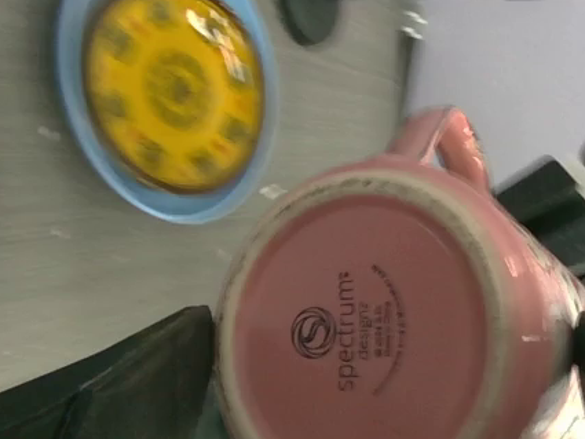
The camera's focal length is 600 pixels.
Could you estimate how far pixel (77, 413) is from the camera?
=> 91 mm
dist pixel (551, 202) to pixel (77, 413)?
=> 229 mm
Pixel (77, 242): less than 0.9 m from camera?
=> Yes
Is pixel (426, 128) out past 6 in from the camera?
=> Yes
